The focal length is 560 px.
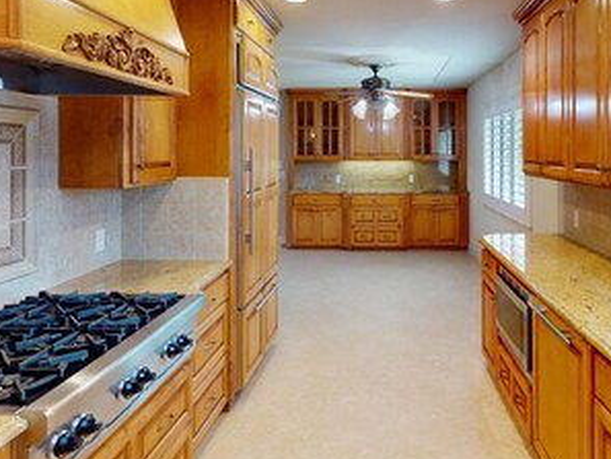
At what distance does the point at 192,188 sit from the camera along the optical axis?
128 inches

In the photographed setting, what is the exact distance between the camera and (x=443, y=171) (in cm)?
904

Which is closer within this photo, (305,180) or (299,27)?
(299,27)

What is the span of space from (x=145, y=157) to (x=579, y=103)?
2181 mm

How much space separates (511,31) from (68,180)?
3.62 metres

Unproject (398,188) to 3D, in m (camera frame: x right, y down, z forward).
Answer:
(1.60, -0.70, 9.22)

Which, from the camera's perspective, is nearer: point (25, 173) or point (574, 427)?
point (574, 427)

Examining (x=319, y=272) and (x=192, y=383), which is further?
(x=319, y=272)

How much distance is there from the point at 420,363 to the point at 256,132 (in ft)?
6.64

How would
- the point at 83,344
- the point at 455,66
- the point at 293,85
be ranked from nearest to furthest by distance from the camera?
the point at 83,344 < the point at 455,66 < the point at 293,85

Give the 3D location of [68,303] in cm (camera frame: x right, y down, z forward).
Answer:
(-91, 29, 236)

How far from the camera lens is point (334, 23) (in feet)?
14.2

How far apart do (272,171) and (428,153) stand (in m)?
5.08

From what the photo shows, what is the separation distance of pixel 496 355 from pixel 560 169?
122 centimetres

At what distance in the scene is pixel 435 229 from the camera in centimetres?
860

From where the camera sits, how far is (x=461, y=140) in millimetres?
8472

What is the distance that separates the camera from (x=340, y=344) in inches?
179

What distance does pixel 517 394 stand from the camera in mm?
2849

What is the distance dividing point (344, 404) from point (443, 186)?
6.23m

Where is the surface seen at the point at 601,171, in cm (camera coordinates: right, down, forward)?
(136, -26, 236)

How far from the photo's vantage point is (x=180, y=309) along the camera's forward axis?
2.31 m

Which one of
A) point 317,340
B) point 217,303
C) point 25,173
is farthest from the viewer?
point 317,340

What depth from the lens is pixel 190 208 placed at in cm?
327
